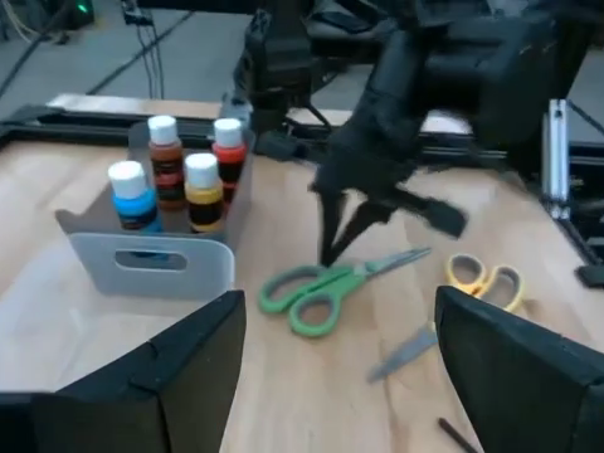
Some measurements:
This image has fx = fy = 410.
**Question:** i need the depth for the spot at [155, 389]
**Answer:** 0.058 metres.

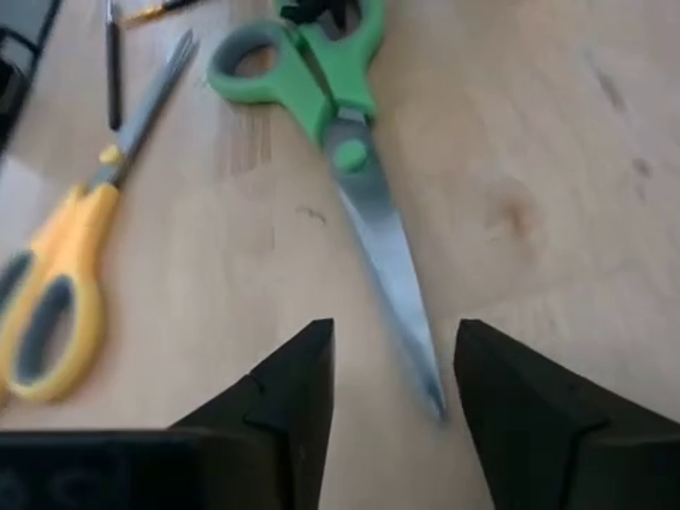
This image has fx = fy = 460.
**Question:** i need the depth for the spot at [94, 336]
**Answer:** 0.162 metres.

